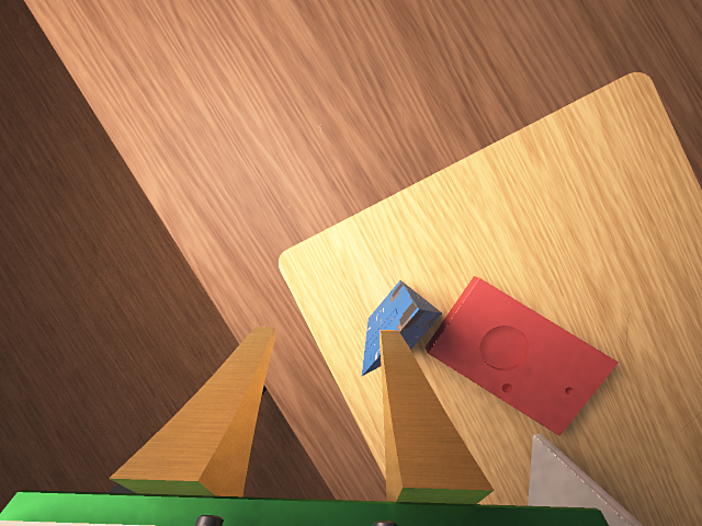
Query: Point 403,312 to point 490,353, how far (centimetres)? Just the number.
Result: 12.1
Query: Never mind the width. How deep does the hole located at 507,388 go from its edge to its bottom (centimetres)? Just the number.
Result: 0.5
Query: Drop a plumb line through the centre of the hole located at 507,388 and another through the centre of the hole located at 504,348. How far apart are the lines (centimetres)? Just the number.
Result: 3.3
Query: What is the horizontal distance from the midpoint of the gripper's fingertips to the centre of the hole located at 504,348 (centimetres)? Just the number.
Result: 13.2
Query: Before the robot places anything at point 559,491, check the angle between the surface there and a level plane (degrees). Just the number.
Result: 79
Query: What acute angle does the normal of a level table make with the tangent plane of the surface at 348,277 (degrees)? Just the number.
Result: 90
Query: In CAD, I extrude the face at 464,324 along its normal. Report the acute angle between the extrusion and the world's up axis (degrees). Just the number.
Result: 0
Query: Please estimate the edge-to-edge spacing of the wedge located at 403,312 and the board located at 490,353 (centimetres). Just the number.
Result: 0.4
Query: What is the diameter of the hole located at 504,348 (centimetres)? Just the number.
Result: 3.7
